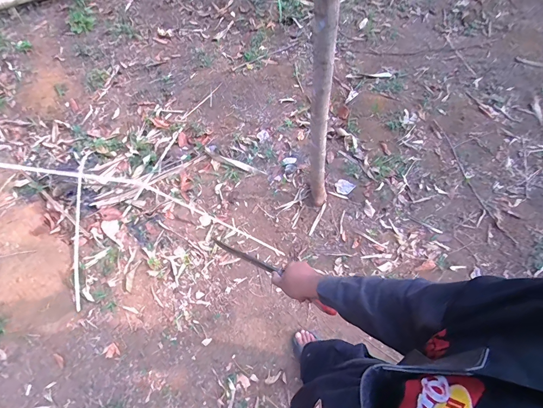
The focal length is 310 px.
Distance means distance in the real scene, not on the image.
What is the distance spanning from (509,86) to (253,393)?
1.929 metres

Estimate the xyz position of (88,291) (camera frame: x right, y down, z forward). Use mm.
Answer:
(-843, 403, 1433)

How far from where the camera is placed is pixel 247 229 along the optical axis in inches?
62.13

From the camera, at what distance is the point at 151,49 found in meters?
2.137

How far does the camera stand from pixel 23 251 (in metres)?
1.422

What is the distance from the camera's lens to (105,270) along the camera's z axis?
1.483 m

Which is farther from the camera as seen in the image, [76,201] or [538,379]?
[76,201]

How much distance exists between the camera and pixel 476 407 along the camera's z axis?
19.1 centimetres

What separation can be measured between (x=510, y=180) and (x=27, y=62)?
2.943 meters

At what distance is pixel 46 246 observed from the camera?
1474mm

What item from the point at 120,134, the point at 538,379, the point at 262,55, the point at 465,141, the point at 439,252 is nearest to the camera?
the point at 538,379

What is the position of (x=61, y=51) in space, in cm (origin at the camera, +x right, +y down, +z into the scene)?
(-142.6, -102.9, 211.3)

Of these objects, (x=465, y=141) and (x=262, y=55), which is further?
(x=262, y=55)

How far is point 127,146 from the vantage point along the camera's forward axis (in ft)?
5.822

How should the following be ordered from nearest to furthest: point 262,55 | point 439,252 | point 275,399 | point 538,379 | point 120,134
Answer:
point 538,379 < point 275,399 < point 439,252 < point 120,134 < point 262,55

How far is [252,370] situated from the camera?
129.7 centimetres

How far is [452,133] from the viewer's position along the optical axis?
1.643 metres

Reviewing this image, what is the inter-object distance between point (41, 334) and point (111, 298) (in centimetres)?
31.4

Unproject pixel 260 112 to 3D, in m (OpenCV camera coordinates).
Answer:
(-0.067, -0.555, 1.890)

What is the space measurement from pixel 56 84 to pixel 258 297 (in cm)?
182.9

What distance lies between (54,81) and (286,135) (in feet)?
5.004

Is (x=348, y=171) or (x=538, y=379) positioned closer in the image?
(x=538, y=379)

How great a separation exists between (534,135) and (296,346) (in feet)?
5.034
